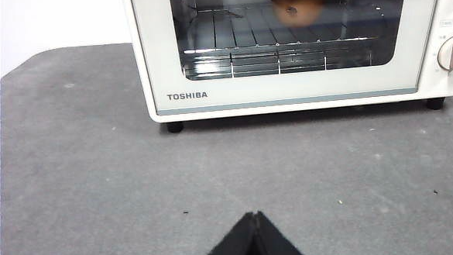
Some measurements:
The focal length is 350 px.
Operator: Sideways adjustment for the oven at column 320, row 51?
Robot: Right 2.7 inches
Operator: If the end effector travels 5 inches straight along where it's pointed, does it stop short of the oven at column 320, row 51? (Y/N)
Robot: Y
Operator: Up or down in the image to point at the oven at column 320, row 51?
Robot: Up
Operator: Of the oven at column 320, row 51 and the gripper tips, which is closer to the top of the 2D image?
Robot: The oven at column 320, row 51
